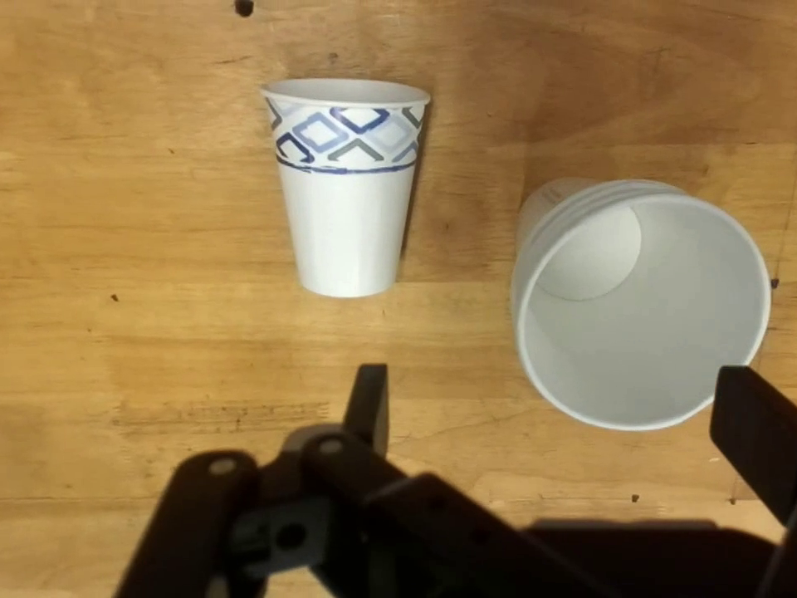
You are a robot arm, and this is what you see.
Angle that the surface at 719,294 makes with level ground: 78°
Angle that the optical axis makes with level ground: 69°
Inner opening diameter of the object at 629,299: 0.083 meters
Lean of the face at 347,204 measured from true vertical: 70°
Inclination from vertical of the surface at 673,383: 13°
